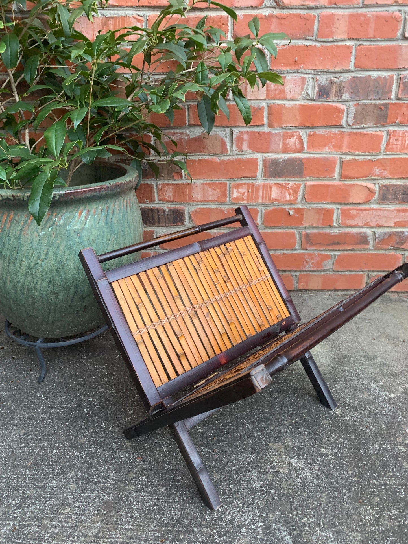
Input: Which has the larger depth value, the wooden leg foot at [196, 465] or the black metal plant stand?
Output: the black metal plant stand
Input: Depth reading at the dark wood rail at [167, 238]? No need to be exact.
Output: 1.3 m
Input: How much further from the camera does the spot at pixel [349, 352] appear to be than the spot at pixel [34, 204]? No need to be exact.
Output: 0.5 m
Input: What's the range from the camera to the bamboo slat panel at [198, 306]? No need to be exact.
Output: 1.2 m
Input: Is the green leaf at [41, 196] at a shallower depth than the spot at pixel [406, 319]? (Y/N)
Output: Y
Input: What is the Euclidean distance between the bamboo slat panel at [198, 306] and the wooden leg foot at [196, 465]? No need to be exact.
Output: 0.3 m
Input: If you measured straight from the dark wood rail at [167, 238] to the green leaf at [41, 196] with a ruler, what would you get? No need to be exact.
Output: 0.3 m
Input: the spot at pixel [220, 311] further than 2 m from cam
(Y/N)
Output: N
